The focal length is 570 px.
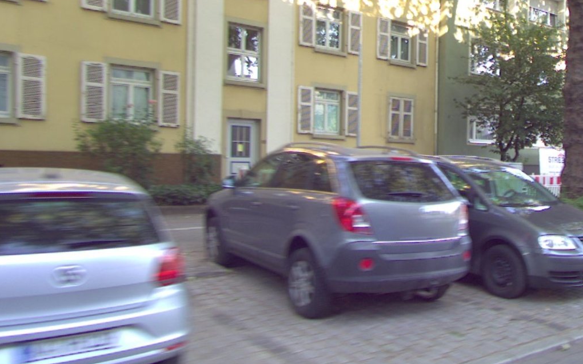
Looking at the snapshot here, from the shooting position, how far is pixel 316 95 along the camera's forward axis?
20.3 metres

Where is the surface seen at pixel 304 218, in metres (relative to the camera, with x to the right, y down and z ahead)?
(0.16, 0.36, 5.86)

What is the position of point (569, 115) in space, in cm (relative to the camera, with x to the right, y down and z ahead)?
(494, -113, 946)

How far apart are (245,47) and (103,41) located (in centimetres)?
422

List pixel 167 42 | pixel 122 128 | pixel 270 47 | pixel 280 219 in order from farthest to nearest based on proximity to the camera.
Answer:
pixel 270 47
pixel 167 42
pixel 122 128
pixel 280 219

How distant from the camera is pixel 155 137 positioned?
56.6 ft

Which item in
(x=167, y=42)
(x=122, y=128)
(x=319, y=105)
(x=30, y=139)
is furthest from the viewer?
(x=319, y=105)

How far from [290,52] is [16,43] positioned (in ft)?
25.6

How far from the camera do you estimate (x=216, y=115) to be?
59.0ft

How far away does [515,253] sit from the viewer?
6381 mm

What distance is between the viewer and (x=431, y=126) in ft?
75.0

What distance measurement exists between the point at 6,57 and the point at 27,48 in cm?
52

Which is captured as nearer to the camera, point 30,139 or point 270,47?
point 30,139

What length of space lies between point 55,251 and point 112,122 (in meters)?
11.4

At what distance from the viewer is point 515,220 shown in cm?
644

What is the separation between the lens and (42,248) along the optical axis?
144 inches

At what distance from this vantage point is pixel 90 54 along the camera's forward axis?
16.3m

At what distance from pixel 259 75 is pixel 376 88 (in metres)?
4.93

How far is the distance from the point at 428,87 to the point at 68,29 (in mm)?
13221

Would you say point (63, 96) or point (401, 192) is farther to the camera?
point (63, 96)

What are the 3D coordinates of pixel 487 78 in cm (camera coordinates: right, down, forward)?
(780, -396, 2159)

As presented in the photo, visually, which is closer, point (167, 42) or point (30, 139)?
point (30, 139)

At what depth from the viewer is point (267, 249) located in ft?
22.2
